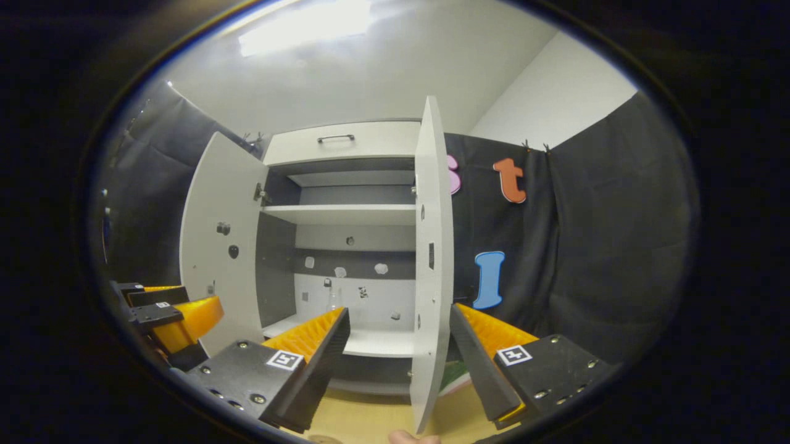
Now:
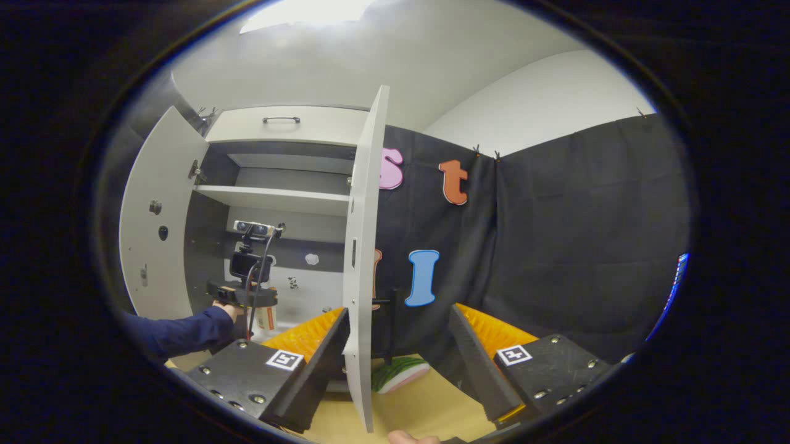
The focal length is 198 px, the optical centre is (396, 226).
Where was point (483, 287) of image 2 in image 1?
[549, 284]
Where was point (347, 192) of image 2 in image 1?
[412, 201]
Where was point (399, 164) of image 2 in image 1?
[454, 169]
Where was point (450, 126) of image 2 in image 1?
[493, 125]
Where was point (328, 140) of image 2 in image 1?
[385, 153]
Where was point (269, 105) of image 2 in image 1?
[320, 126]
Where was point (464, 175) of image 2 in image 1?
[519, 172]
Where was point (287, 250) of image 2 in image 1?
[356, 261]
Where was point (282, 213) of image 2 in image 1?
[349, 227]
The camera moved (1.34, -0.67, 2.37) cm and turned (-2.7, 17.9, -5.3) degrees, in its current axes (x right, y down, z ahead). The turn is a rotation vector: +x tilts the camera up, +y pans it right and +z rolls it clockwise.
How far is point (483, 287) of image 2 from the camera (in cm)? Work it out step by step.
In image 1: (549, 284)
Lens distortion: too large to triangulate
Estimated depth ≈ 94.7 cm
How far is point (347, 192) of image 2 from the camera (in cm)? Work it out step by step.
In image 1: (412, 201)
Lens distortion: small
With the camera's turn undone = (412, 201) rotated by (2.7, -17.9, 5.3) degrees = (352, 189)
Shift in x = 352 − 347 = 5 px, too small to triangulate
Estimated depth ≈ 68.9 cm
